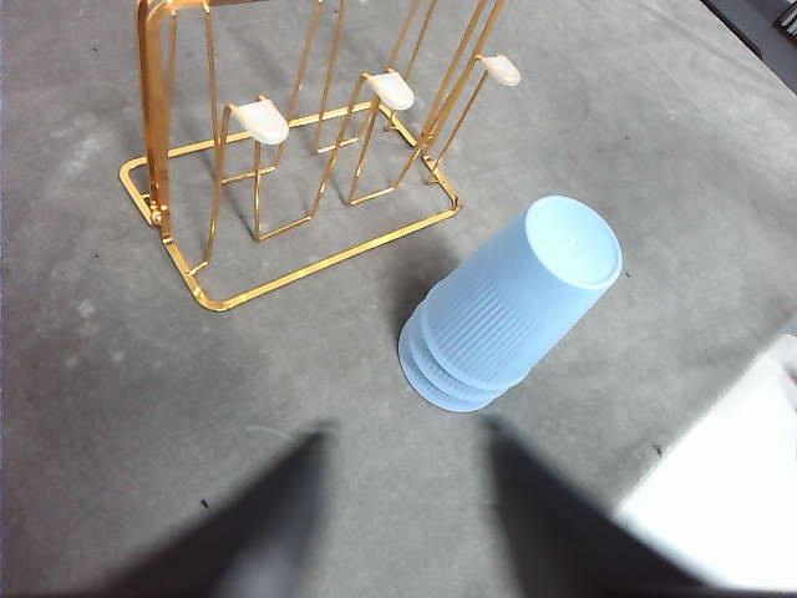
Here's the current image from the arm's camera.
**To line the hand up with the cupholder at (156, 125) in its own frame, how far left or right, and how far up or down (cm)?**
13.7 cm to the left, 5.2 cm up

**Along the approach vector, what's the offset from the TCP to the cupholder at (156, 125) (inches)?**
8.5 in

